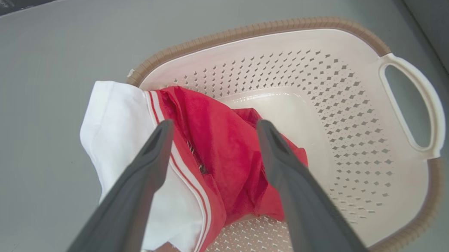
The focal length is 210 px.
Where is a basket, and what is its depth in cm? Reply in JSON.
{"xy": [293, 68], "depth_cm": 30.2}
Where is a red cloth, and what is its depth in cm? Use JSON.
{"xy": [217, 128], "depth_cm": 25.4}
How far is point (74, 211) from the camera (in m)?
0.285
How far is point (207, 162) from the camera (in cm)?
25.1
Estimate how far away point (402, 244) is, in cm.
16.9
